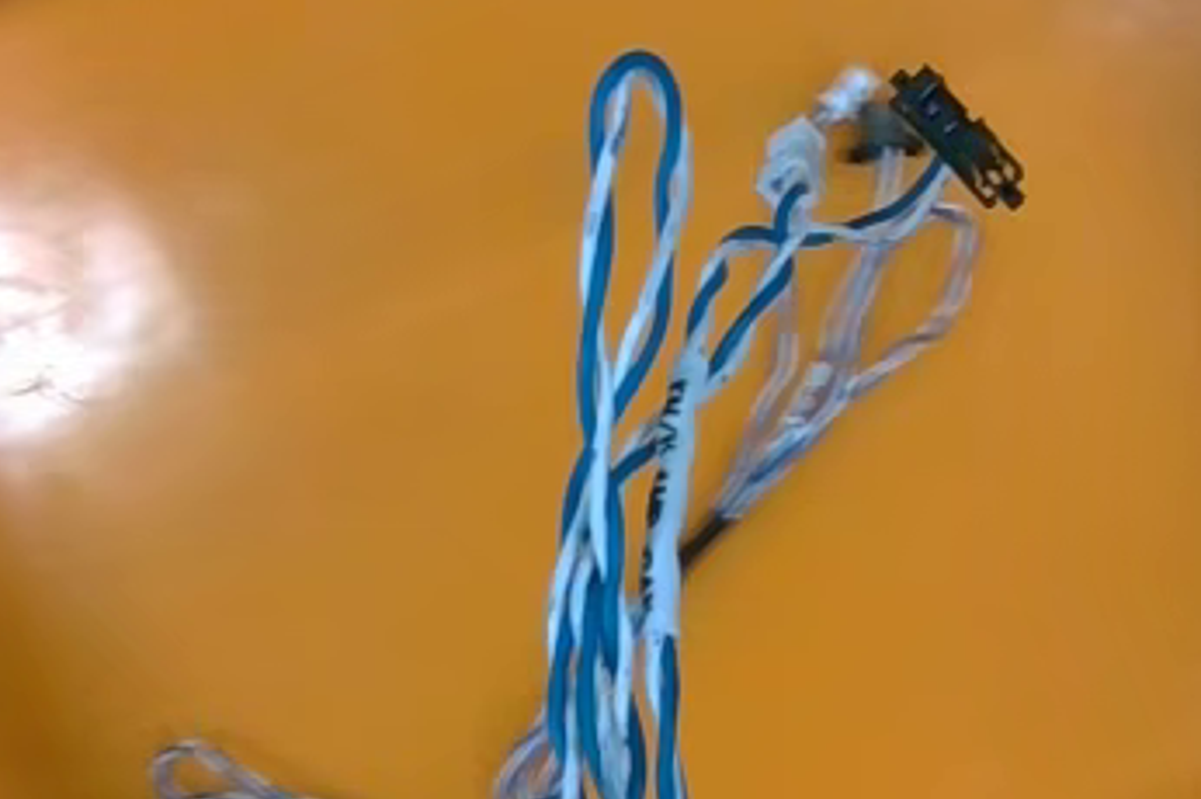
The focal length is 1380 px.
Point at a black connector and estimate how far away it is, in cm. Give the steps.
Position in the image: (921, 102)
Endpoints: (895, 72), (1021, 202)
Size in the image = √((1021 - 895)² + (202 - 72)²) = 181 px
True size ≈ 3.2 cm
Distance from the camera = focal length × true size / size in the image = 1380 × 3.2 / 181 = 24.4 cm
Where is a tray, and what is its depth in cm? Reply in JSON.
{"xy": [223, 272], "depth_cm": 25.1}
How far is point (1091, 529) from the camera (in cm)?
26.1
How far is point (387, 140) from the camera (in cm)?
24.4
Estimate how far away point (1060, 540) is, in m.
0.262
